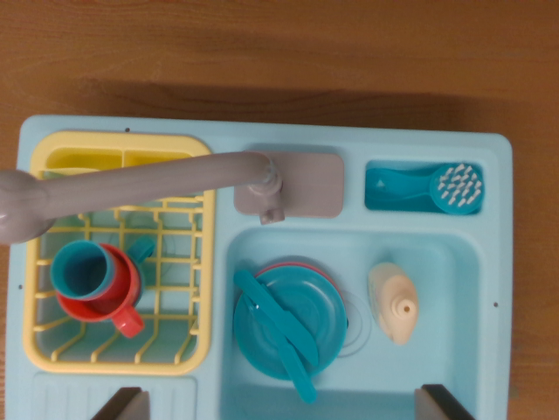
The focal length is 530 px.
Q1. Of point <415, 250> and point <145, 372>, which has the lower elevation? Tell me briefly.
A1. Point <415, 250> is lower.

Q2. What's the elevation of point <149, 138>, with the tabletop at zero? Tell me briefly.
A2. It's 10.6 centimeters up.

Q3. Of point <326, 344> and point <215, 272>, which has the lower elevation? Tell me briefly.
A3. It's point <326, 344>.

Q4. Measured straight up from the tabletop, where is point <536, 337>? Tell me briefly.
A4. Its height is 0.0 centimeters.

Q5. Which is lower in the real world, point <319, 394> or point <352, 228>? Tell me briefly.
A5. Point <319, 394> is lower.

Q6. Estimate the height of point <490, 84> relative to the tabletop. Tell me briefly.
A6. It's 0.0 centimeters up.

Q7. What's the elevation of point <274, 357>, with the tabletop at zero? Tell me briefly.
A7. Its height is 5.3 centimeters.

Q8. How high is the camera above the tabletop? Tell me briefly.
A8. The camera is at 51.9 centimeters.

